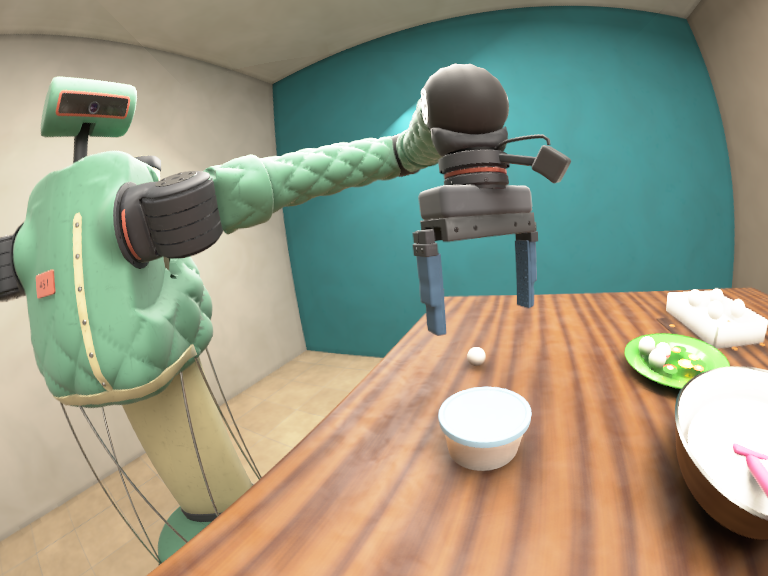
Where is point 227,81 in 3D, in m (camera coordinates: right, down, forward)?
(-1.207, -1.593, 1.710)

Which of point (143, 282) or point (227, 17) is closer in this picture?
point (143, 282)

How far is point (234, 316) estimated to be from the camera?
1.93 m

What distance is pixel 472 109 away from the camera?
0.22 metres

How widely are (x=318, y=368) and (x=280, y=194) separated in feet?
6.38

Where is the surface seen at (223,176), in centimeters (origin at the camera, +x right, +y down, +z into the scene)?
(-26.3, -18.2, 42.0)

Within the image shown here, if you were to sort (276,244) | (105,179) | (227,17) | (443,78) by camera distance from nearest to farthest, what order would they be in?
(443,78) → (105,179) → (227,17) → (276,244)

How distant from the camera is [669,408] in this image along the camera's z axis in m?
0.26

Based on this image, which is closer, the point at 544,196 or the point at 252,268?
the point at 544,196

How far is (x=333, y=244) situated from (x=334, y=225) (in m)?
0.15

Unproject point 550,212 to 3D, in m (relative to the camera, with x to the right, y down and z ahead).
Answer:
(1.006, -0.456, 1.584)

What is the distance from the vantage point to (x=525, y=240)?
297 millimetres

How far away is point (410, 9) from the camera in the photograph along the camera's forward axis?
53.65 inches

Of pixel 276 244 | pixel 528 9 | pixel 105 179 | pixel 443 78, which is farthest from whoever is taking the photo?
pixel 276 244

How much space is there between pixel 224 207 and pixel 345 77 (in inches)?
80.64

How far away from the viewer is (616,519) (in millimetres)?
154

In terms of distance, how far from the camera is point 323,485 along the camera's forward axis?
279 mm

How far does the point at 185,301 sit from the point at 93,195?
29.4cm

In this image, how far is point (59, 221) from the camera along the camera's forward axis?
0.28m

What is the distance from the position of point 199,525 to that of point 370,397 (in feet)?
2.68

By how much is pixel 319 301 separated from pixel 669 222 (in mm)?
2663

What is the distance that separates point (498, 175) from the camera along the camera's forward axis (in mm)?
241
